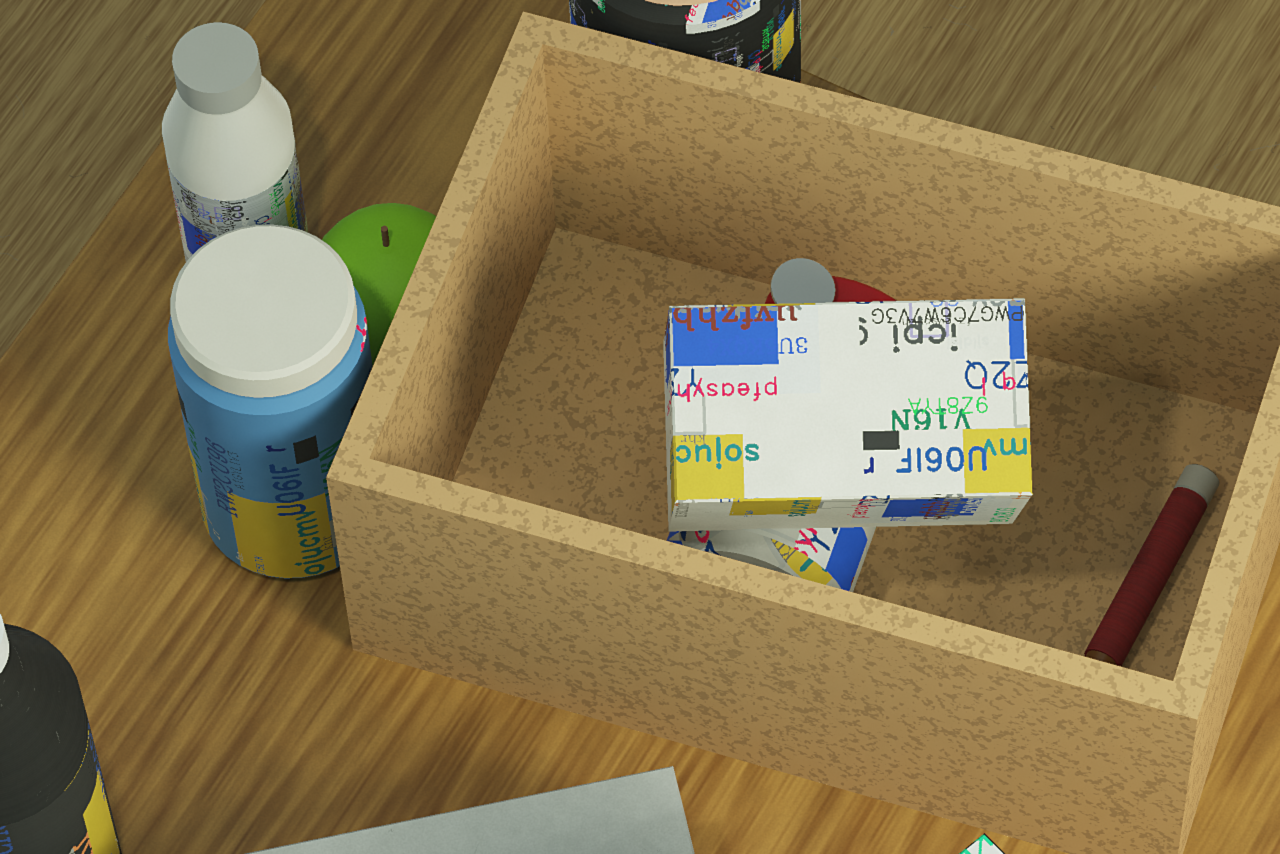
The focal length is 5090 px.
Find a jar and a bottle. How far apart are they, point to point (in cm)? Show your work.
Jar: pixel (268, 390), depth ≈ 170.6 cm
Bottle: pixel (228, 140), depth ≈ 178.2 cm
Offset in the image plane ≈ 9.0 cm
Depth offset = 178.2 - 170.6 = 7.6 cm
Straight-line distance = √(offset in the image plane² + depth offset²) = √(9.0² + 7.6²) = 11.8 cm
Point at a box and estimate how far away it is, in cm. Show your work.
Location: (846, 414)
Edges: (665, 418), (1028, 410)
Apparent size = √((1028 - 665)² + (418 - 410)²) = 363 px
Real size ≈ 12.0 cm
Distance from the camera = focal length · real size / apparent size = 5090 · 12.0 / 363 = 168.3 cm
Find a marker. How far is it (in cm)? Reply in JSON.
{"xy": [1153, 565], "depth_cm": 179.1}
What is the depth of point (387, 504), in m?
1.700
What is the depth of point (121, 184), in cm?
284.8
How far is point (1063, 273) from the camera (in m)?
1.802
